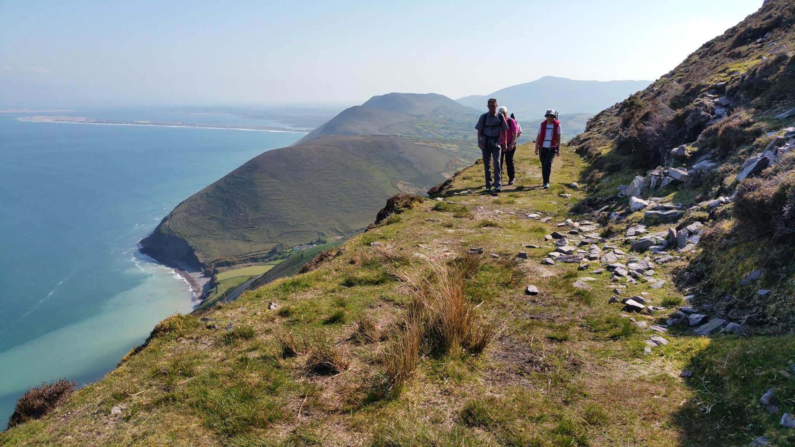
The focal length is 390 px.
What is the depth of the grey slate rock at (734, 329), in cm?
522.1
